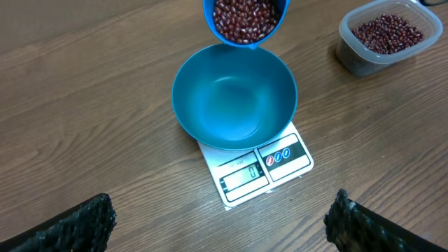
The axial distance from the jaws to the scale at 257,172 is 0.21 metres.
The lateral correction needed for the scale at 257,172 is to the right.
